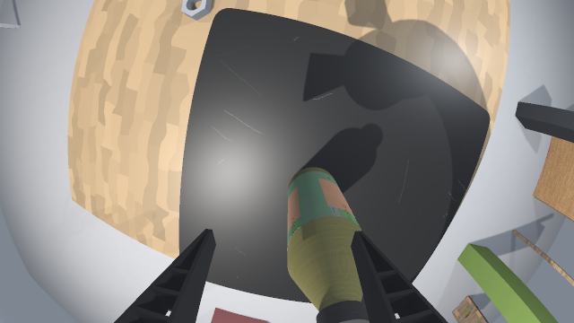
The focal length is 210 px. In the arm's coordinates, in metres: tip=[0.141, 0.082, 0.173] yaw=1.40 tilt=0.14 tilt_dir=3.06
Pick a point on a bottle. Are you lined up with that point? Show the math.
Bottle: at (324, 247)
Where the gripper would land: (286, 152)
Offset right in the picture ≈ 0.025 m
Offset up in the picture ≈ -0.025 m
Picture right, in the arm's axes = (cos(yaw), sin(yaw)) = (cos(1.40), sin(1.40)) = (0.170, 0.985)
Picture up, in the arm's axes = (-sin(yaw), cos(yaw)) = (-0.985, 0.170)
Move = offset right * picture right + offset up * picture up = 0.025 * (0.170, 0.985) + (-0.025) * (-0.985, 0.170) = (0.029, 0.020) m
Target = tip + move = (0.141, 0.082) + (0.029, 0.020) = (0.170, 0.102) m
Length of the move = sqrt(0.029^2 + 0.020^2) = 0.035 m
Lined up (within 0.02 m)? 0.035 >= 0.02, so no
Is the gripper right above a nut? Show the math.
Nut: at (197, 13)
Where the gripper would land: (286, 152)
Offset right in the picture ≈ -0.106 m
Offset up in the picture ≈ 0.169 m
Picture right, in the arm's axes = (cos(yaw), sin(yaw)) = (cos(1.40), sin(1.40)) = (0.170, 0.985)
Picture up, in the arm's axes = (-sin(yaw), cos(yaw)) = (-0.985, 0.170)
Move = offset right * picture right + offset up * picture up = -0.106 * (0.170, 0.985) + 0.169 * (-0.985, 0.170) = (-0.184, -0.076) m
Target = tip + move = (0.141, 0.082) + (-0.184, -0.076) = (-0.043, 0.006) m
Length of the move = sqrt((-0.184)^2 + (-0.076)^2) = 0.199 m
Lined up (within 0.02 m)? 0.199 >= 0.02, so no
